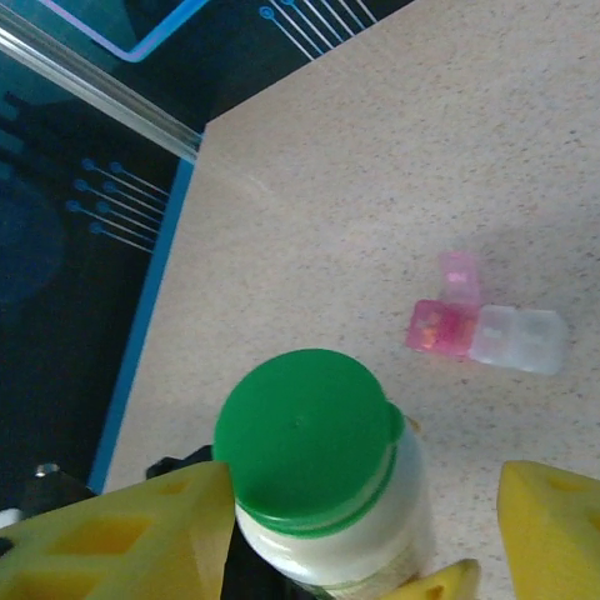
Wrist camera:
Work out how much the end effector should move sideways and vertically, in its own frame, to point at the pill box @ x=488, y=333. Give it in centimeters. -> 8.7 centimetres to the right and 9.4 centimetres down.
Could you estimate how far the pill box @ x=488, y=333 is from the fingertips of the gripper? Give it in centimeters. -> Approximately 25.8 centimetres.
